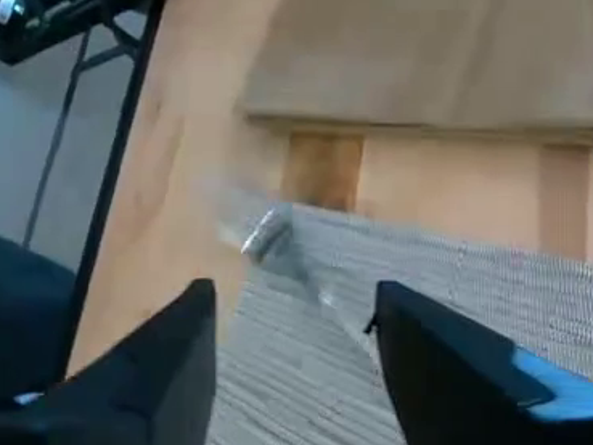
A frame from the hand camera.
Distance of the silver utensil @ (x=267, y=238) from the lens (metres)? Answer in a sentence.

The z-distance from the camera to the silver utensil @ (x=267, y=238) is 0.26 metres.

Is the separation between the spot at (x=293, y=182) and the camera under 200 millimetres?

no

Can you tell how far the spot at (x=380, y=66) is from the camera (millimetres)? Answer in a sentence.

The spot at (x=380, y=66) has a depth from the camera of 237 millimetres.

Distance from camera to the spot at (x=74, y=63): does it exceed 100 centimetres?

yes

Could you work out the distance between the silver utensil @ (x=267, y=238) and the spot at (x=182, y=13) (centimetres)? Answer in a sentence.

Going straight from the silver utensil @ (x=267, y=238) to the spot at (x=182, y=13) covers 21 centimetres.

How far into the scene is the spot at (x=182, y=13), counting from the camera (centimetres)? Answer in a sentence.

The estimated depth of the spot at (x=182, y=13) from the camera is 38 centimetres.

